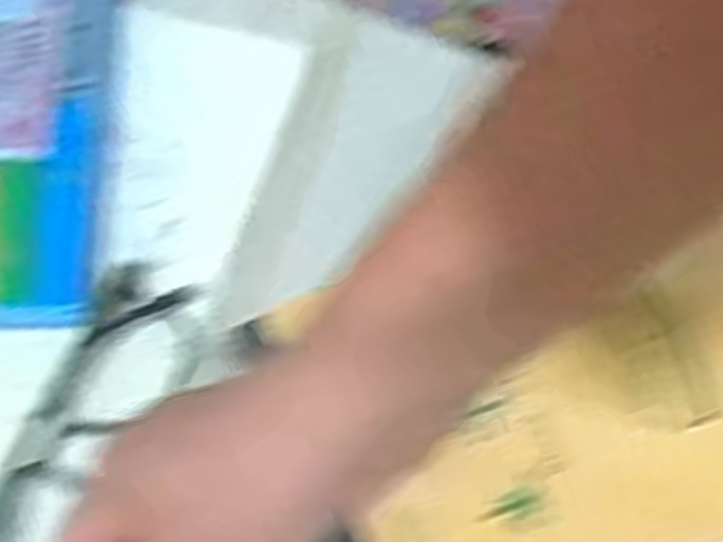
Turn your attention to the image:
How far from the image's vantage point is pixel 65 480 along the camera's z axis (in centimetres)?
46.4

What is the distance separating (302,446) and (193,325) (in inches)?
6.15

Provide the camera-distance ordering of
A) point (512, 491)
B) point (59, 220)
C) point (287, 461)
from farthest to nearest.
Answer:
point (59, 220) → point (512, 491) → point (287, 461)

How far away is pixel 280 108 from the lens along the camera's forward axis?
0.528m

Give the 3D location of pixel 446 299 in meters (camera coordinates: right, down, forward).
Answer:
(0.020, 0.007, 0.317)

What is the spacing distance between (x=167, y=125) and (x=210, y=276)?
0.066 m

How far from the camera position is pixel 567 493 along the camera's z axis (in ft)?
1.424

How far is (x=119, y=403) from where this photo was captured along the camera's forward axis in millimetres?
477

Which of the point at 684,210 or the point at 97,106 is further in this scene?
the point at 97,106

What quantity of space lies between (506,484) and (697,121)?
174 millimetres

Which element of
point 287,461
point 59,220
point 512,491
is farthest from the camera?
point 59,220

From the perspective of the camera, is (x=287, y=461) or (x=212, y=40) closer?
(x=287, y=461)

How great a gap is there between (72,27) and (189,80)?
0.163 feet

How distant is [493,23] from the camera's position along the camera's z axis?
1.013 metres

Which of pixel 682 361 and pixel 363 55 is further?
pixel 363 55

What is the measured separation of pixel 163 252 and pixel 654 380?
18.3 centimetres

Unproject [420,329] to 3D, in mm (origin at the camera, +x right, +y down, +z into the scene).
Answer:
(14, 14, 320)

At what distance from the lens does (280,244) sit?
507 millimetres

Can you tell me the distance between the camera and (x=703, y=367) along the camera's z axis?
44.7 cm

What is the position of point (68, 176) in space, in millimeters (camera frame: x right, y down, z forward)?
(-109, -35, 500)

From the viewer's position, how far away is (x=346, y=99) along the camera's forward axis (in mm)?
525

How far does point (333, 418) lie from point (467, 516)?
11.4 cm

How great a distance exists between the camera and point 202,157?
1.695ft
